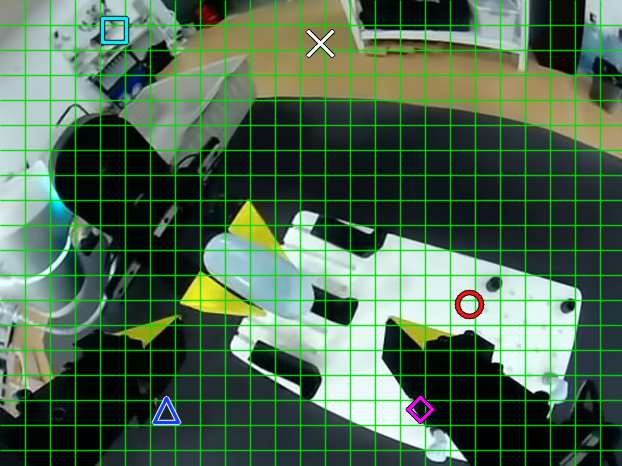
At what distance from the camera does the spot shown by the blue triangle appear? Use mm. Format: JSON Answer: {"answer_mm": 232}
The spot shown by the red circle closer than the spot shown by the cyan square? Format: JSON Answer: {"answer": true}
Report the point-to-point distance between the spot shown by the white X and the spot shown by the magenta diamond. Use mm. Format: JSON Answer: {"answer_mm": 2375}
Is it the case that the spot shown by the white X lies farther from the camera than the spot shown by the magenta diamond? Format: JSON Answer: {"answer": true}
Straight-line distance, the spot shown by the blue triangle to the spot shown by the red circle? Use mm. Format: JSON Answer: {"answer_mm": 322}
